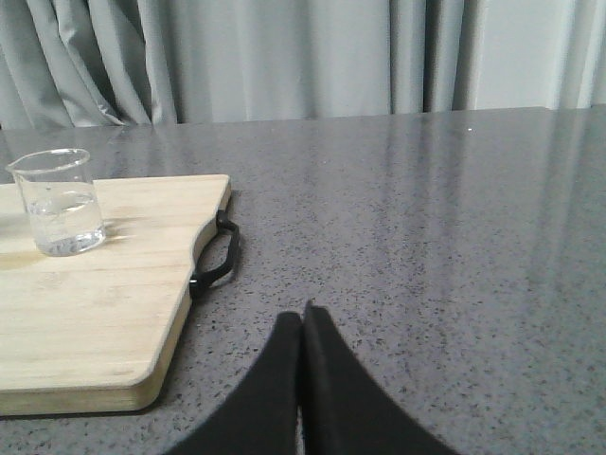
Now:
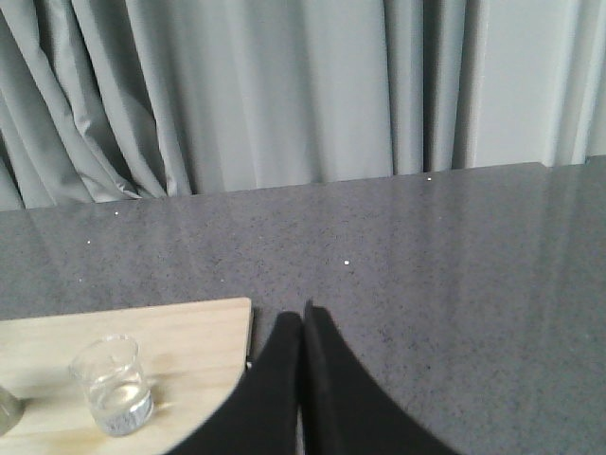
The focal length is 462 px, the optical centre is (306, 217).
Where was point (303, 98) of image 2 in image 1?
[301, 23]
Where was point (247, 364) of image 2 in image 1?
[219, 217]
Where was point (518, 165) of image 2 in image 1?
[520, 111]
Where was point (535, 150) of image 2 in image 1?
[539, 95]
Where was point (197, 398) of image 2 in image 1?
[157, 233]
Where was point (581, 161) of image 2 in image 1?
[587, 107]
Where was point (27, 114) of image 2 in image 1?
[12, 20]
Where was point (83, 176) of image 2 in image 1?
[64, 97]
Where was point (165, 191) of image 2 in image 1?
[149, 117]
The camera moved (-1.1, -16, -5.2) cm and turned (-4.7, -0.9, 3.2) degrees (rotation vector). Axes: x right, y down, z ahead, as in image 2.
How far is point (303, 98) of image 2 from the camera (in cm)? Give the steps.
In image 1: (301, 23)
Lens distortion: small
Corrected for the turn = (301, 23) rotated by (4.7, 0.9, -3.2) degrees = (296, -23)
Disparity in y = -23 - 98 = -121 px
Pixels from centre = -23 - 217 = -240 px
Depth = (focal length * move down - pixels from centre * move ahead) / disparity = (462 * (-16) - (-240) * (-5.2)) / (-121) = (-7392 - 1248) / (-121) = -8640 / (-121) = 71.4 cm
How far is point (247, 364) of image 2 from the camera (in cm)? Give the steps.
In image 1: (219, 217)
Lens distortion: small
Corrected for the turn = (219, 217) rotated by (4.7, 0.9, -3.2) degrees = (225, 184)
Disparity in y = 184 - 364 = -180 px
Pixels from centre = 184 - 217 = -33 px
Depth = (focal length * move down - pixels from centre * move ahead) / disparity = (462 * (-16) - (-33) * (-5.2)) / (-180) = (-7392 - 171.6) / (-180) = -7563.6 / (-180) = 42.0 cm
